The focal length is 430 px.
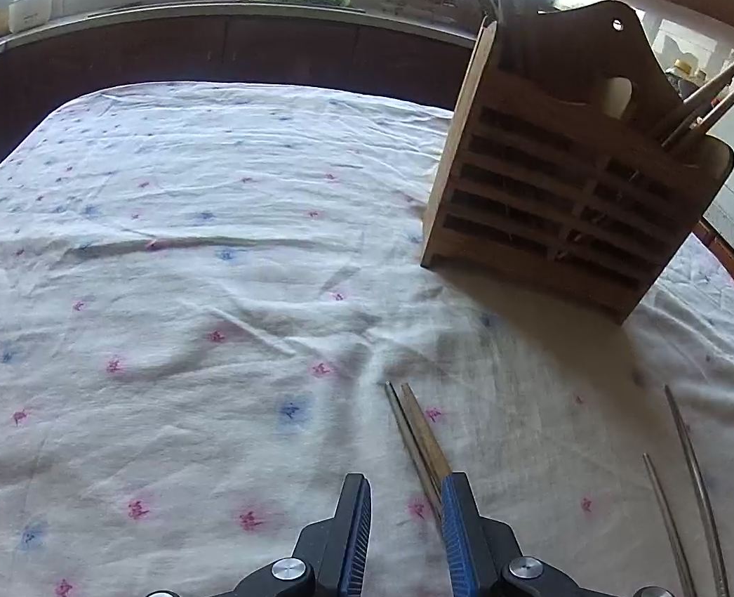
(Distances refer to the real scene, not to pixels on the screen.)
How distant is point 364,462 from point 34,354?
0.17m

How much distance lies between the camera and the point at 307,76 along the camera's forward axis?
120.2cm

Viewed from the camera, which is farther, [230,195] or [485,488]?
[230,195]

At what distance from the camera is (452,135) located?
0.835 feet

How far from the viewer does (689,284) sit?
369 mm

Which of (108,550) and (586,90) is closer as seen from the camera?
(108,550)

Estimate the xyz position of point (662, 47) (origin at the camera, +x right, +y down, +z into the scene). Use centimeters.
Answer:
(104.6, -101.4, 114.8)

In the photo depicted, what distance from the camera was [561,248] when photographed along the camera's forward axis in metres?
0.25

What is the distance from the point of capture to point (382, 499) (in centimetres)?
15.3

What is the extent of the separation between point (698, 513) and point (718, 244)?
1.665 feet

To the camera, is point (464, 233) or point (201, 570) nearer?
point (201, 570)

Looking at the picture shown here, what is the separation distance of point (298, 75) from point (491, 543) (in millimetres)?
1362

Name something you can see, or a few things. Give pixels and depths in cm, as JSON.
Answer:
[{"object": "wooden slatted utensil holder", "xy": [565, 206], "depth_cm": 23.2}, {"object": "flowered tablecloth", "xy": [151, 318], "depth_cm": 19.7}, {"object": "metal chopstick", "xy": [418, 437], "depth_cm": 17.7}]

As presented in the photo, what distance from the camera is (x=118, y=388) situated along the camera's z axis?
16.5 cm

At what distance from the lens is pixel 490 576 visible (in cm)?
6.8

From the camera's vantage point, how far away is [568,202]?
0.23m

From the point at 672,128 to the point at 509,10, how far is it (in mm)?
139

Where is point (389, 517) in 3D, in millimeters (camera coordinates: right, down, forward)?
(8, 81, 148)
